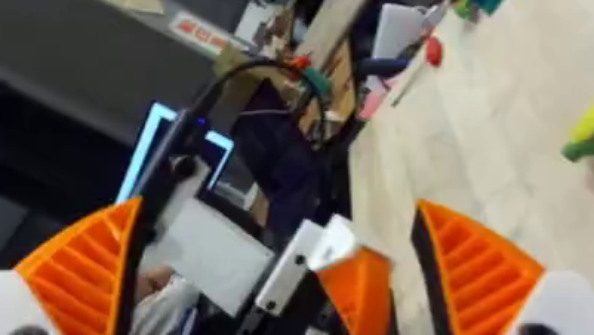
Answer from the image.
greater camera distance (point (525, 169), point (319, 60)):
point (319, 60)
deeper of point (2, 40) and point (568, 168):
point (2, 40)
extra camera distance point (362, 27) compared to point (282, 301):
1723 millimetres
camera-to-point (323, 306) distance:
385 millimetres
